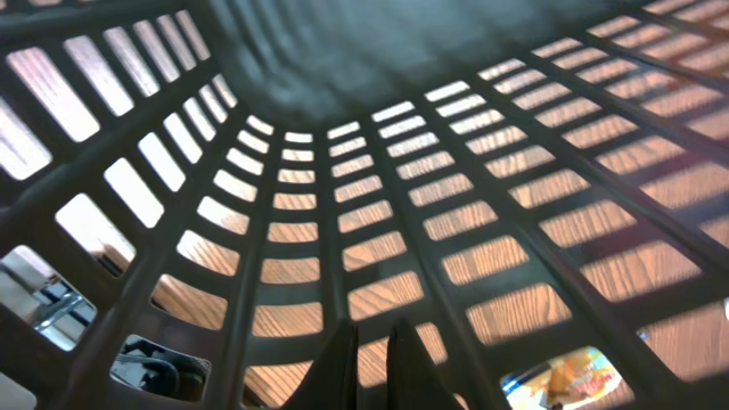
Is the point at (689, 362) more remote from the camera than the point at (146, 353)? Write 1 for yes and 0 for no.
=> 1
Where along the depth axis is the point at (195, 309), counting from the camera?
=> 35.9 centimeters
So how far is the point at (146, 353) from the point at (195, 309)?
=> 5.8 centimeters
